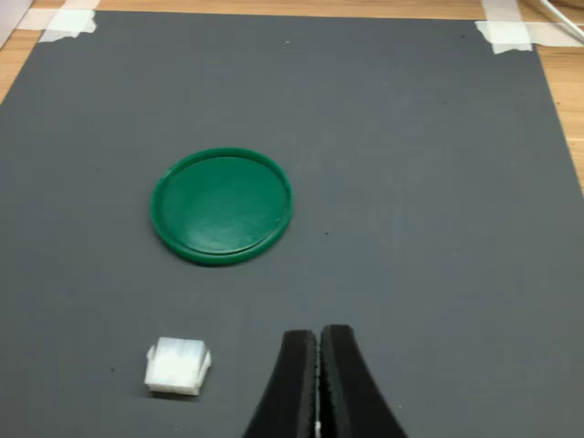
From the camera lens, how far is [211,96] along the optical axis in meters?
0.405

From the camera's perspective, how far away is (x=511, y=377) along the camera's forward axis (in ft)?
0.885

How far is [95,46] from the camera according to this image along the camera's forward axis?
1.464 ft

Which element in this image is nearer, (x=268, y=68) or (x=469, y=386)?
(x=469, y=386)

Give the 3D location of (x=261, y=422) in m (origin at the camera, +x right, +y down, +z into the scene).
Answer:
(-0.007, 0.046, 0.124)

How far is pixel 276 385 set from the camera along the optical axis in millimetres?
136

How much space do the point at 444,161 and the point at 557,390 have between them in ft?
0.500

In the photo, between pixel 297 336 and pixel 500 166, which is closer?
pixel 297 336

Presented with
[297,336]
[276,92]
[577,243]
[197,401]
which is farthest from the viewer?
[276,92]

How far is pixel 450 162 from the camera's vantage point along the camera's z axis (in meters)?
0.357

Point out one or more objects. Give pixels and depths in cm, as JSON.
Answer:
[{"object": "green lid", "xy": [221, 205], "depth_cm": 33.7}, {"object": "tiny white terminal", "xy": [178, 365], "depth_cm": 26.6}]

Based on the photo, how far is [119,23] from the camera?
1.525ft

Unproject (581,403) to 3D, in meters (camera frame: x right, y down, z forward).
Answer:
(0.135, 0.087, 0.261)

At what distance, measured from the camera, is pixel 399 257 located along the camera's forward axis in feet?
1.029

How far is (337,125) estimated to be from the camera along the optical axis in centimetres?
38.2

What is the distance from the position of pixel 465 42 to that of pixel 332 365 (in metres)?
0.354

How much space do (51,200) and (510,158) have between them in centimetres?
29.1

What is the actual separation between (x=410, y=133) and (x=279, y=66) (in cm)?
11.8
